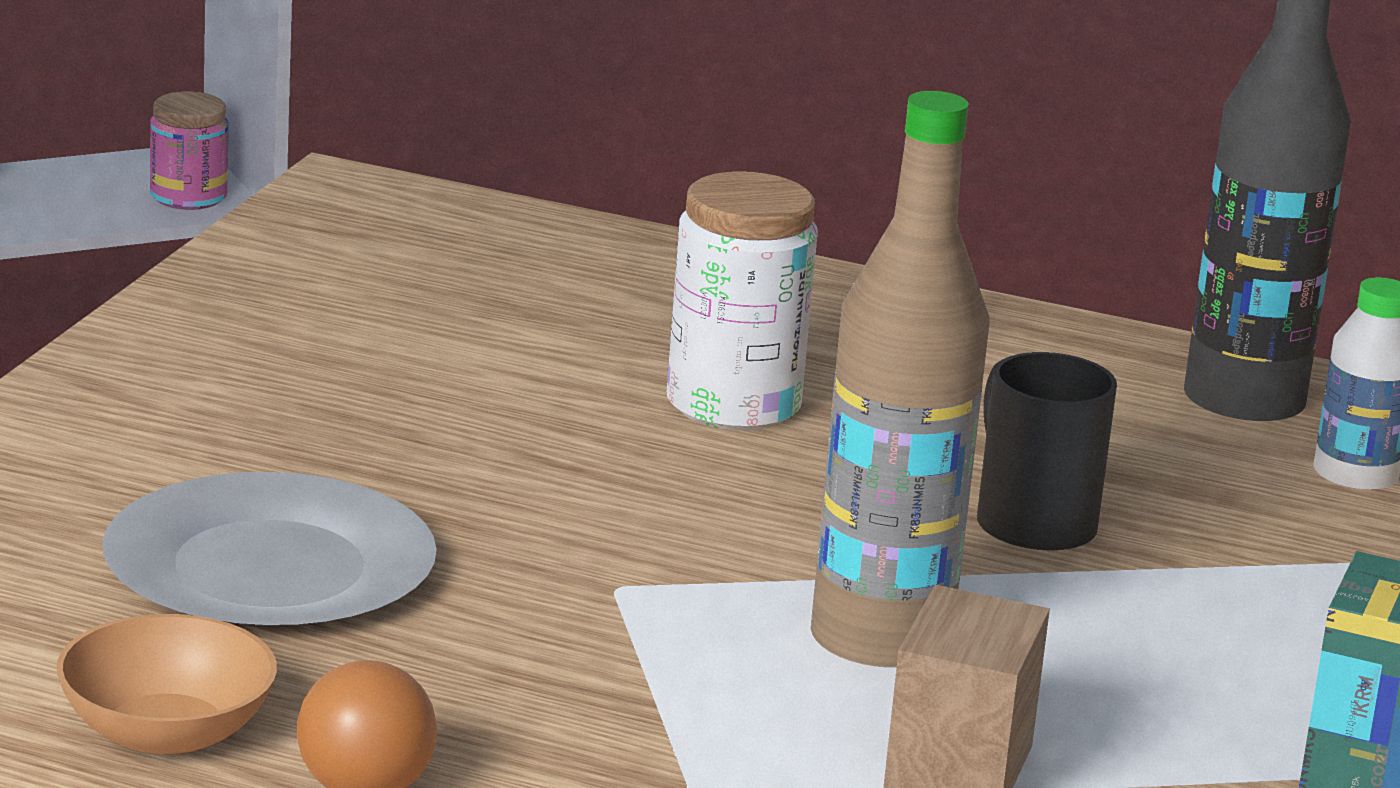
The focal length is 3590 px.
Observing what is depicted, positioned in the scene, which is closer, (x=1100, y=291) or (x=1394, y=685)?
(x=1394, y=685)

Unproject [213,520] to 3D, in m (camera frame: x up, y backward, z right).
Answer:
(-0.069, -1.962, -0.266)

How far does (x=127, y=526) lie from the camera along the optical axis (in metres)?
1.932

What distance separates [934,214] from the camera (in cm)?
179.6

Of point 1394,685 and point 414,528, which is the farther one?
point 414,528

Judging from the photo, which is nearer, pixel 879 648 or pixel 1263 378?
pixel 879 648

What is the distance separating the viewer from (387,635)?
1871mm

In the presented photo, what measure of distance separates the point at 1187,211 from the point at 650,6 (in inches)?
39.48

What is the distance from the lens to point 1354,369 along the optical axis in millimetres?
2092

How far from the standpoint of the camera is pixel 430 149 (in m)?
4.781

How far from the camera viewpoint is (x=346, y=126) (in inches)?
190.37

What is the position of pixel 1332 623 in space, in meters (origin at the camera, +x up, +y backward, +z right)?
(-0.107, -1.676, 0.295)

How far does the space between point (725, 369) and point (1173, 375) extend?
316 millimetres

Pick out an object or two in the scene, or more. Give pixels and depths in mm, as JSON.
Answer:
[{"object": "jar", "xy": [742, 300], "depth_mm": 2087}, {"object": "bottle", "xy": [903, 407], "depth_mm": 1815}]

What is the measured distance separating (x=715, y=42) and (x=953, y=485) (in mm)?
3460

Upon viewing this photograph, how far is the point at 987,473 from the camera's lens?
2022 mm

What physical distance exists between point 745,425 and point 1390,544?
38.0 cm

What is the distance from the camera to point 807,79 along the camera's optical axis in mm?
5140
